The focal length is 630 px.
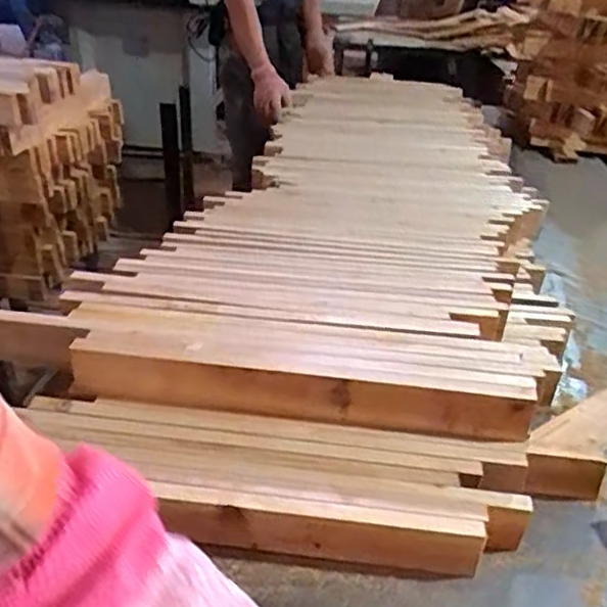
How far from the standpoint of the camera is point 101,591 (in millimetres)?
269

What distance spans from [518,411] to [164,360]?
14.62 inches

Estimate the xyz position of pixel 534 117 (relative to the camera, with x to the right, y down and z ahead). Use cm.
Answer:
(70.0, -56.4, 191.4)

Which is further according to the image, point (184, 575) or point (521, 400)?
point (521, 400)

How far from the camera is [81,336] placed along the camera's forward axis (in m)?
0.684

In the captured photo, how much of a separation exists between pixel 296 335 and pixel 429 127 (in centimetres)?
119.6

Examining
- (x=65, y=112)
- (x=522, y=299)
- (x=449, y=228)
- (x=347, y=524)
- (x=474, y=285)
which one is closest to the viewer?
(x=347, y=524)

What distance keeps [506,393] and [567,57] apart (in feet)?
4.984

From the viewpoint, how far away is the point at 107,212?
69.30 inches

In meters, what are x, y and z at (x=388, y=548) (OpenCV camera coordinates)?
(0.078, 0.223, 0.576)

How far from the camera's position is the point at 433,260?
0.943 m

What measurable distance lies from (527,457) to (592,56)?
158.2cm

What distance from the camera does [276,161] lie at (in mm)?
1301

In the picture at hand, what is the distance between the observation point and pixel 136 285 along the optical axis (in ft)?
2.598

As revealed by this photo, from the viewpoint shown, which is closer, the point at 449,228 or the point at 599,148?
the point at 449,228

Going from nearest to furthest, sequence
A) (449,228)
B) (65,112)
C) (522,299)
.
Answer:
(522,299) → (449,228) → (65,112)

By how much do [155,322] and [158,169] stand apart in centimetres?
163.7

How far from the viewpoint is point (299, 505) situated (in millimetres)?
577

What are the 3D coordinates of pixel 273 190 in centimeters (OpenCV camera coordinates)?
(-5.5, -20.5, 115.1)

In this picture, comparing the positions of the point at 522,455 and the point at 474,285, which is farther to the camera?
the point at 474,285

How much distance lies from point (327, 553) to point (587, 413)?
0.381m

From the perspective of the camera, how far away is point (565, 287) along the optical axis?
3.766 feet

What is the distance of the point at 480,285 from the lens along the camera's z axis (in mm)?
861
